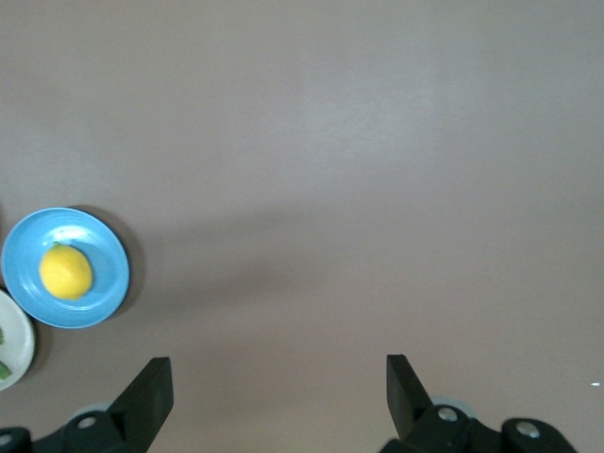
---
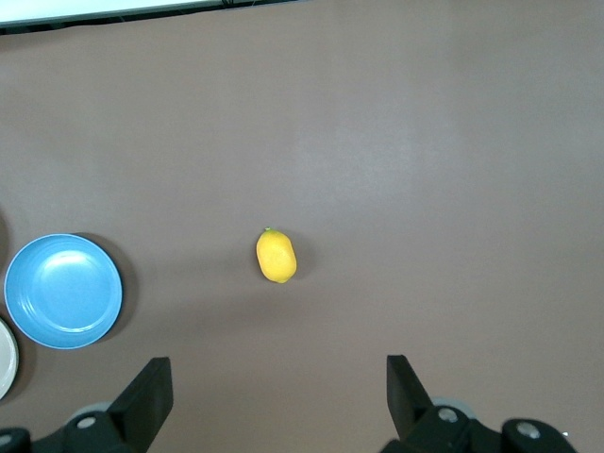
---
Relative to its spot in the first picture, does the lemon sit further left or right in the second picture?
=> Right.
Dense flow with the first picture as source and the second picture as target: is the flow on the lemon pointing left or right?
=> Right.
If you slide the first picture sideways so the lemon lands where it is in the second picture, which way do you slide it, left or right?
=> Right.
